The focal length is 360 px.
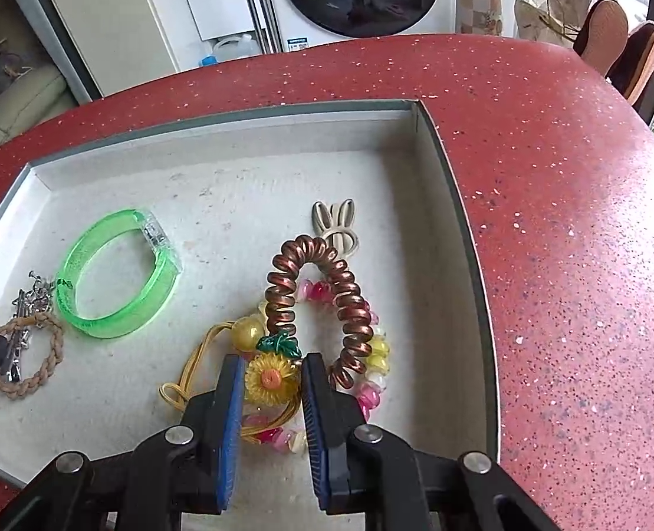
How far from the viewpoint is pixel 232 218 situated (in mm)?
188

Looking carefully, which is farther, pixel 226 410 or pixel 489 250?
pixel 489 250

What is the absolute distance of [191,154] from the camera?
0.212 metres

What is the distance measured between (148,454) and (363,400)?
8.0 centimetres

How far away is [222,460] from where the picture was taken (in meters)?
0.070

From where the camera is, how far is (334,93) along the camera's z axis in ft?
0.842

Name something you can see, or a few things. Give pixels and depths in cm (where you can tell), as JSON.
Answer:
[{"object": "copper coil tie", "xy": [315, 297]}, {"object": "green bangle", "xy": [115, 280]}, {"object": "yellow sunflower hair tie", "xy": [271, 380]}, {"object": "bunny clip", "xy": [336, 224], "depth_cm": 17.8}, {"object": "braided brown bracelet", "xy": [48, 363]}, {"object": "bead bracelet", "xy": [368, 386]}]

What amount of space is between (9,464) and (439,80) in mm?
393

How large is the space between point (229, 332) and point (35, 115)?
93.9cm

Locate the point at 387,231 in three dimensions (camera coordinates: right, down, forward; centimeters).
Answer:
(3.0, -1.7, 17.7)

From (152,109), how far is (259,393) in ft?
0.923

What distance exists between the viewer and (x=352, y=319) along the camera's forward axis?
0.445 feet

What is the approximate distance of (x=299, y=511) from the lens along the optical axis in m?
0.111

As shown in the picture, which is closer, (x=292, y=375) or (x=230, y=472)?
(x=230, y=472)

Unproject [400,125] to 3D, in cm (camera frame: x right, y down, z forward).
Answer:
(4.4, -7.9, 19.4)

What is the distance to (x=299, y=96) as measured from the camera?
0.259 meters

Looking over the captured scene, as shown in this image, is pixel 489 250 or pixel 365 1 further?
pixel 365 1

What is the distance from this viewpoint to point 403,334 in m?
0.147
